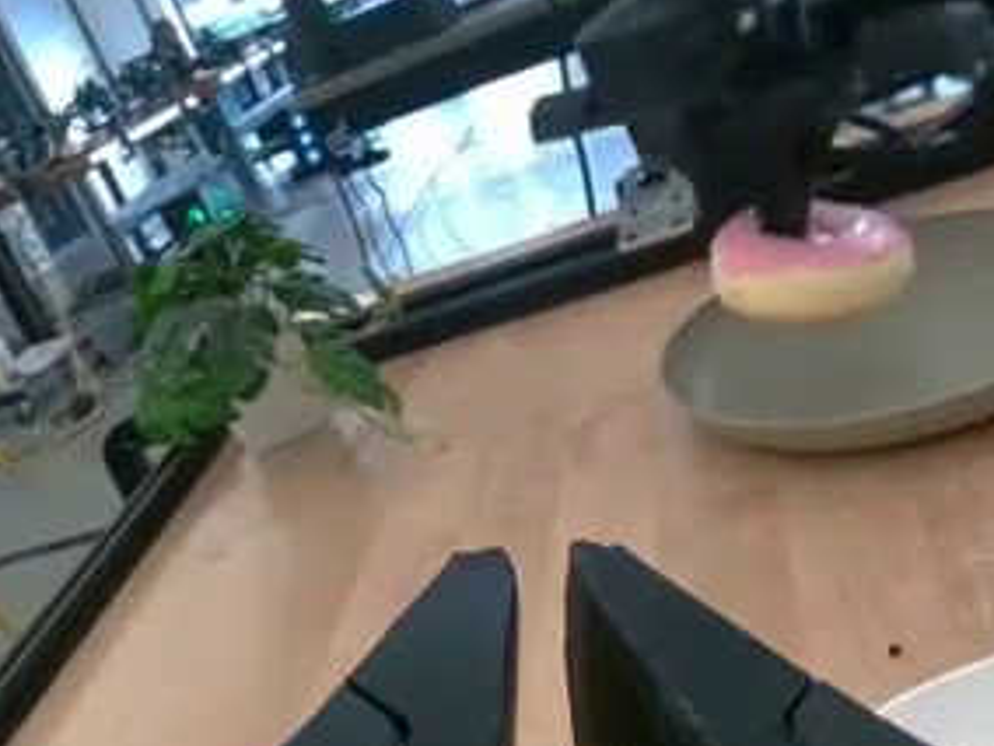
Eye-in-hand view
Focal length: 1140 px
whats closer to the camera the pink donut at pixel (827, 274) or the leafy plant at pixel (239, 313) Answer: The pink donut is closer to the camera.
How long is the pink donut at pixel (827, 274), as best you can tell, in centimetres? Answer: Around 7.7 centimetres, longest side.
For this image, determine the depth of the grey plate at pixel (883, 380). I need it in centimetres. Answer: It's 47.2 centimetres away.
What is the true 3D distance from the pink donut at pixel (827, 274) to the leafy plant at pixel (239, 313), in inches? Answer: Roughly 13.1 inches.
